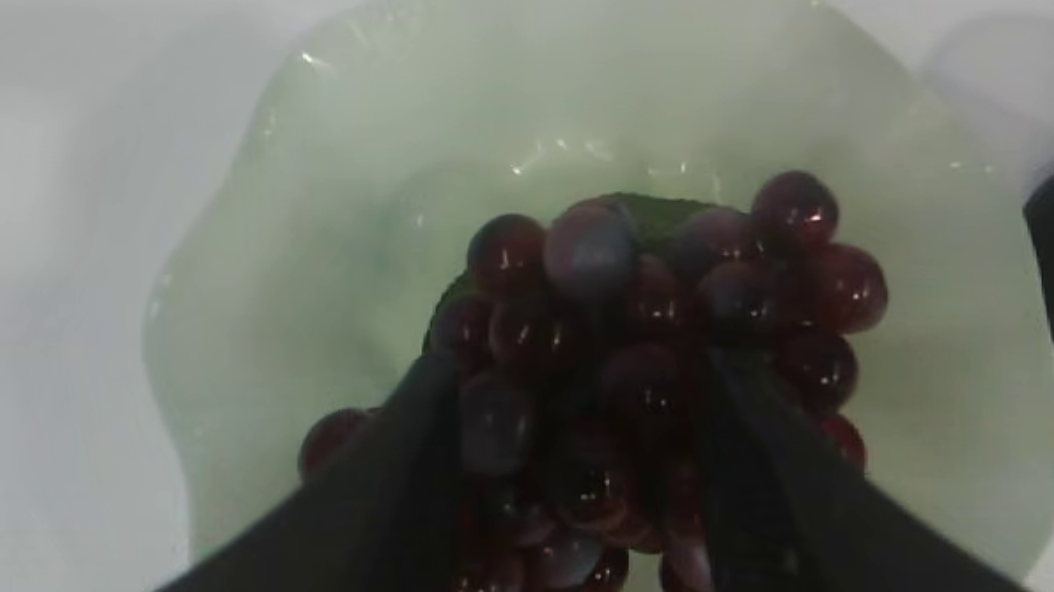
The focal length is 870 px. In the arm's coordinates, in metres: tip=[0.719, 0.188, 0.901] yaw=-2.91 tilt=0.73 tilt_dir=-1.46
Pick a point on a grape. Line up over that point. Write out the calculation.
Grape: at (498, 413)
Where the gripper would land: (554, 443)
Error right in the image ≈ -0.010 m
Error up in the image ≈ 0.004 m
Image right, in the arm's axes = (cos(yaw), sin(yaw)) = (cos(-2.91), sin(-2.91)) = (-0.973, -0.230)
Image up, in the arm's axes = (-sin(yaw), cos(yaw)) = (0.230, -0.973)
Move = error right × image right + error up × image up = -0.010 × (-0.973, -0.230) + 0.004 × (0.230, -0.973) = (0.011, -0.002) m
Target = tip + move = (0.719, 0.188) + (0.011, -0.002) = (0.730, 0.186) m
Length of the move = √(0.011² + (-0.002)²) = 0.011 m
Lined up before moving (within 0.02 m)? 0.011 < 0.02, so yes
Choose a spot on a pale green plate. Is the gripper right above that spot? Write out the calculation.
Pale green plate: at (544, 77)
Where the gripper would land: (554, 443)
Error right in the image ≈ 0.001 m
Error up in the image ≈ 0.111 m
Image right, in the arm's axes = (cos(yaw), sin(yaw)) = (cos(-2.91), sin(-2.91)) = (-0.973, -0.230)
Image up, in the arm's axes = (-sin(yaw), cos(yaw)) = (0.230, -0.973)
Move = error right × image right + error up × image up = 0.001 × (-0.973, -0.230) + 0.111 × (0.230, -0.973) = (0.025, -0.108) m
Target = tip + move = (0.719, 0.188) + (0.025, -0.108) = (0.744, 0.080) m
Length of the move = √(0.025² + (-0.108)²) = 0.111 m
Lined up (within 0.02 m)? 0.111 ≥ 0.02, so no
